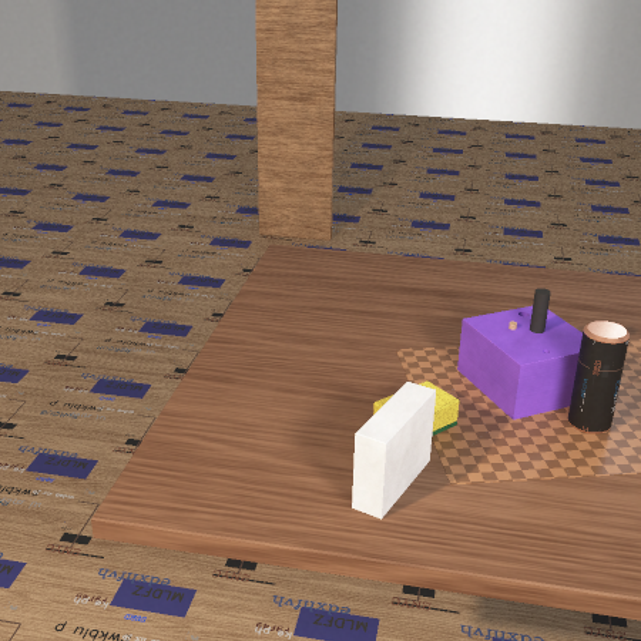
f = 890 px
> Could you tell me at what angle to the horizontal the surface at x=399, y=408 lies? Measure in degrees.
about 0 deg
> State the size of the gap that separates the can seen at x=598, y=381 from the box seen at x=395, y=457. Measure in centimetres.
about 19.9 centimeters
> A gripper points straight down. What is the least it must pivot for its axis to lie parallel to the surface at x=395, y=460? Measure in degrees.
about 0 deg
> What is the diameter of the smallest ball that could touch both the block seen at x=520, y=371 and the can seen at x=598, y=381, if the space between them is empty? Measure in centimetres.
about 1.6 centimeters
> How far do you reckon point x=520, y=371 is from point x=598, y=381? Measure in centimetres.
about 9.2 centimeters
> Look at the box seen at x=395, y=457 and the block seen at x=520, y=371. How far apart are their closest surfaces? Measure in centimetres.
about 14.7 centimeters
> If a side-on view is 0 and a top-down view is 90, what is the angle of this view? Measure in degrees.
about 27 deg
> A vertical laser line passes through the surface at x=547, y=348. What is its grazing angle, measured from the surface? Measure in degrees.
about 90 deg
